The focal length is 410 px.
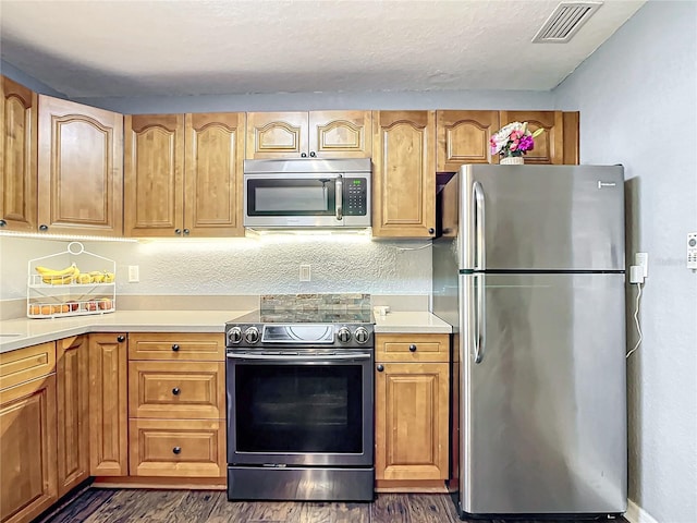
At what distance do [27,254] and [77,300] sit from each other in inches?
15.9

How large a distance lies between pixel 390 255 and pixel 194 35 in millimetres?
1710

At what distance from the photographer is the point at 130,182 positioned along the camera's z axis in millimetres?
2539

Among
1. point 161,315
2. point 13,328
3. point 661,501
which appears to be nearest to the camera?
point 661,501

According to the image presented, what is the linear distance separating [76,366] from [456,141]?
2429mm

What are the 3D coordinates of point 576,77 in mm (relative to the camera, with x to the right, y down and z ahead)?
(1352, -1088, 2453)

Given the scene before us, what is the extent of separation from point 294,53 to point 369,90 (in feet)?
2.15

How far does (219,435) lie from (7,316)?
1.41m

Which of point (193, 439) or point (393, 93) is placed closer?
point (193, 439)

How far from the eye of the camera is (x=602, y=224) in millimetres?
1909

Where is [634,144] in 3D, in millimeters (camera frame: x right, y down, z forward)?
(1340, -549, 1939)

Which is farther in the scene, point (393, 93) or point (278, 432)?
point (393, 93)

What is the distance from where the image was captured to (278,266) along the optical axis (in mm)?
2861

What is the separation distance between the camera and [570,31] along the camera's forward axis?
2055 mm

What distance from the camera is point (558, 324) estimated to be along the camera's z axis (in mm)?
1907

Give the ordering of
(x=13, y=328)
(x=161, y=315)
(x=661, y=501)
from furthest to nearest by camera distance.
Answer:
1. (x=161, y=315)
2. (x=13, y=328)
3. (x=661, y=501)

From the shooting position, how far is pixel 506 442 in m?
1.91

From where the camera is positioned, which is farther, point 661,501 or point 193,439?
point 193,439

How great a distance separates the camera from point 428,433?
2.17 meters

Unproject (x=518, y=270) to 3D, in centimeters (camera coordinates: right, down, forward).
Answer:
(78, 4, 190)

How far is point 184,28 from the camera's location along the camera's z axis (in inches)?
80.7

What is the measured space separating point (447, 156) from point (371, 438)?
1.65 m

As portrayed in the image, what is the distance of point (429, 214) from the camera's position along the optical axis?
8.10 feet
